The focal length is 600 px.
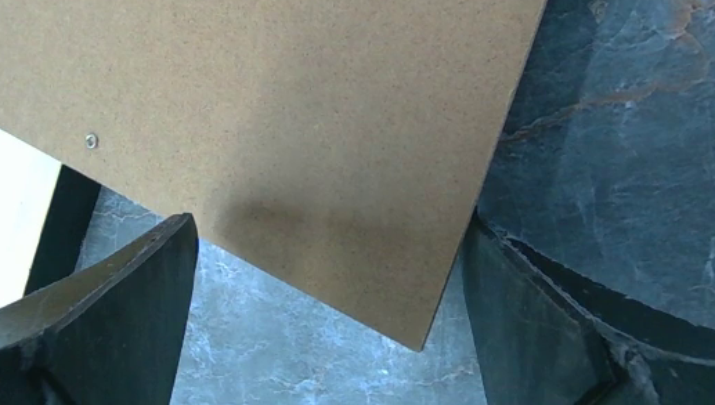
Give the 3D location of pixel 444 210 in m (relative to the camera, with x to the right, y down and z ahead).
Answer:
(0.020, 0.002, 0.137)

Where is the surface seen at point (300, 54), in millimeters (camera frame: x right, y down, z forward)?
(-14, -37, 147)

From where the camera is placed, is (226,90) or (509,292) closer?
(509,292)

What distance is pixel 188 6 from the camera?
16.0 cm

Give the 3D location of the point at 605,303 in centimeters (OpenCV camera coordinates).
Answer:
(3.7, 1.5, 9.2)

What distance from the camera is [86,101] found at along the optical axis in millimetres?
178

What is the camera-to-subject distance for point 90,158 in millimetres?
179

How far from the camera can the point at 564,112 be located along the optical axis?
141 millimetres

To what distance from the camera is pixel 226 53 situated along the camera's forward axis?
0.513 ft

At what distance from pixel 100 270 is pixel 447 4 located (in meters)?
0.090

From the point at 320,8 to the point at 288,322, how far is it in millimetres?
97

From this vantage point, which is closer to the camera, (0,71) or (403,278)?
(403,278)

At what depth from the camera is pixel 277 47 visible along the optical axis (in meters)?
0.150

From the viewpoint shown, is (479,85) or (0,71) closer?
(479,85)

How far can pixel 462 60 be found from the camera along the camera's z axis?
0.131 metres

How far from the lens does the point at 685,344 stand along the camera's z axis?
0.239 ft

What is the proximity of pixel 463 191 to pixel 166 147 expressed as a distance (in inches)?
3.35

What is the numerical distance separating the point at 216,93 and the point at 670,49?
0.359 feet

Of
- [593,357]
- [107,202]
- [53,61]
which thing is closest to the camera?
[593,357]

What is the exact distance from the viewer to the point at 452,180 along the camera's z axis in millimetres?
135

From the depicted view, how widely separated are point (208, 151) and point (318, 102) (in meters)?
0.036

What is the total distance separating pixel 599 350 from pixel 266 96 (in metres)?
0.104

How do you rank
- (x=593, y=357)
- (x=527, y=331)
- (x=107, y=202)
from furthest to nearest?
(x=107, y=202) → (x=527, y=331) → (x=593, y=357)
